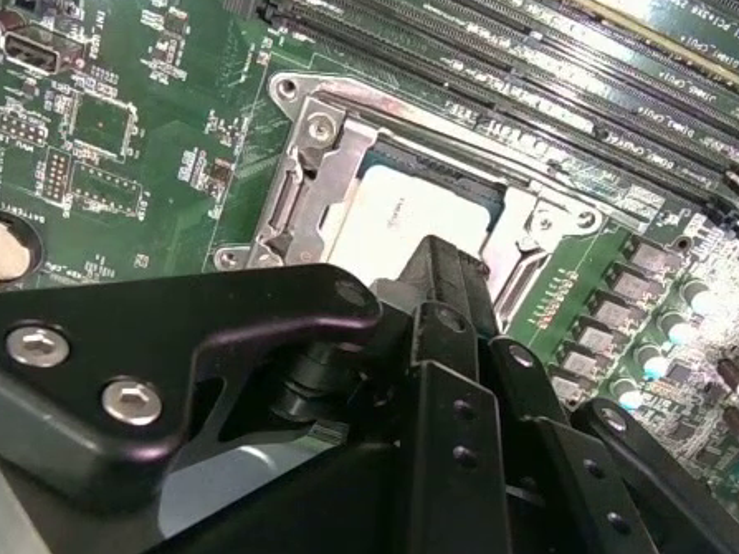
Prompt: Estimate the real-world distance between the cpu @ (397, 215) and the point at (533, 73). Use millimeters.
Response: My estimate is 53 millimeters.

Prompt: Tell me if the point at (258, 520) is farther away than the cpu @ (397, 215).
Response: no

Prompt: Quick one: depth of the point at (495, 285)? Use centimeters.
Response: Approximately 20.2 centimeters.

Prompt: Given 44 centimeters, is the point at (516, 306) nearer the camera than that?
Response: yes

